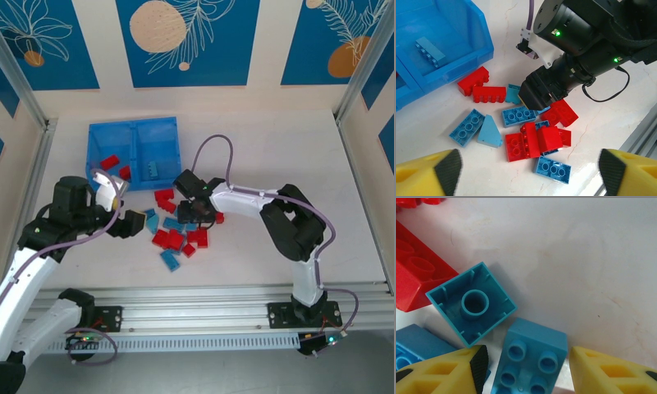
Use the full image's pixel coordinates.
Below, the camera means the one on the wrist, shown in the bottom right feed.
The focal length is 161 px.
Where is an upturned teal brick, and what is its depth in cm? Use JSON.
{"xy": [471, 304], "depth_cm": 9.2}
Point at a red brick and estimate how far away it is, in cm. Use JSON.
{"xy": [412, 276], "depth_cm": 7.1}
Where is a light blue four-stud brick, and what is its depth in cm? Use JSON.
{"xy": [532, 361], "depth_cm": 7.8}
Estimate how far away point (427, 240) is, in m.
0.100
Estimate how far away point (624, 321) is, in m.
0.086
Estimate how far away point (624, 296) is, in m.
0.084
